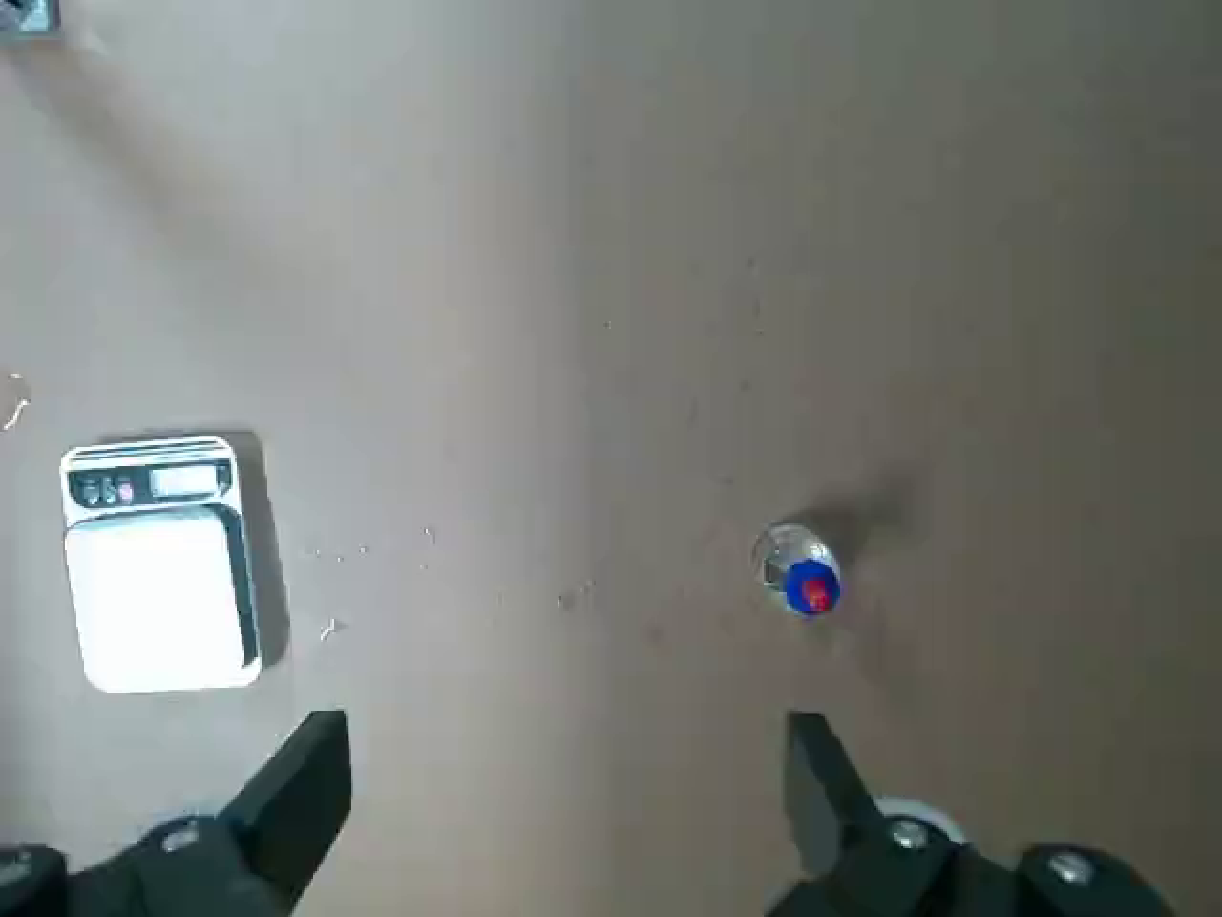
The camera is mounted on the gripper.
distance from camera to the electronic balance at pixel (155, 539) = 58.5cm
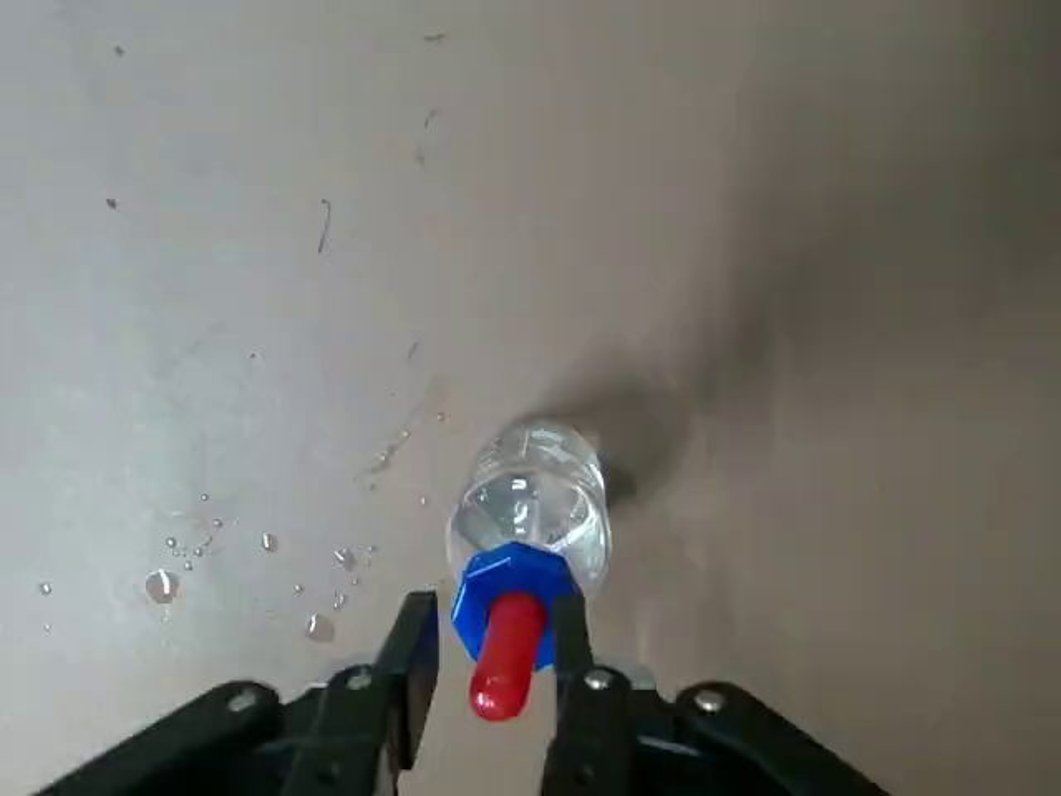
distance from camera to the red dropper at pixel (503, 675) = 14.2cm
